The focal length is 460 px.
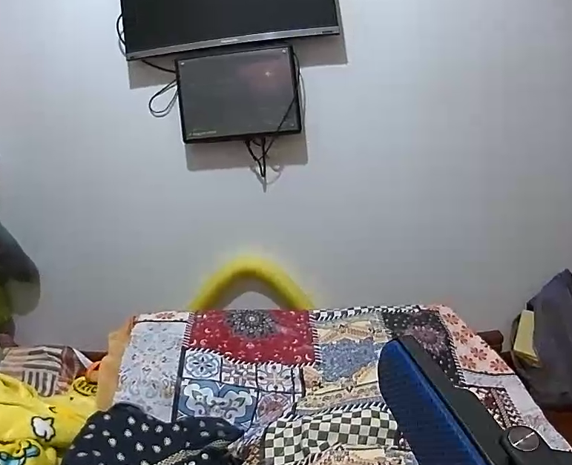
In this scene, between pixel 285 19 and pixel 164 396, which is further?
pixel 285 19

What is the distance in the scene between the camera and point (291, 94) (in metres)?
1.420

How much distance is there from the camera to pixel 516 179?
5.016 feet

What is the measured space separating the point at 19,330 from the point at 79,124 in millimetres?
951

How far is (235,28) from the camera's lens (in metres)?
1.384

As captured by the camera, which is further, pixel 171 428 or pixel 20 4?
pixel 20 4

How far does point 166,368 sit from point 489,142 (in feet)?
4.359

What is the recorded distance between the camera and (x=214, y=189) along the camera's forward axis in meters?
1.571

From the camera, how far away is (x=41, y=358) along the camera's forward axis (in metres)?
1.010

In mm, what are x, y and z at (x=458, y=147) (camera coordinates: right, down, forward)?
(615, -286, 1513)

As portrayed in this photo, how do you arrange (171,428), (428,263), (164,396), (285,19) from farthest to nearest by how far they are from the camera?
(428,263)
(285,19)
(164,396)
(171,428)

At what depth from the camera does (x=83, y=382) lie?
2.385 feet

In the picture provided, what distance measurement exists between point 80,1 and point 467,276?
1.768 m

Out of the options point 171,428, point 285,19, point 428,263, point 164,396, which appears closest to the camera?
point 171,428

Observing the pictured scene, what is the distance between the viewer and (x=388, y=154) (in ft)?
5.009

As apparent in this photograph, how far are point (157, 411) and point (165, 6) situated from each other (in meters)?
1.280

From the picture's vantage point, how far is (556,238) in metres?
1.566

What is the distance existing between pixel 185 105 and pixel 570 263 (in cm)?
159.2

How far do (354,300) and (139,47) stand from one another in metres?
1.164

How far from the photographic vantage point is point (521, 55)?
4.714ft

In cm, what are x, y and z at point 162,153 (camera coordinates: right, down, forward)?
(-42.9, -27.8, 155.0)

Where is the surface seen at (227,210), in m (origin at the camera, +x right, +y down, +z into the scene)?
(-0.204, -0.075, 1.587)

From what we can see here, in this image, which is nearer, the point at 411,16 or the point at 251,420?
the point at 251,420
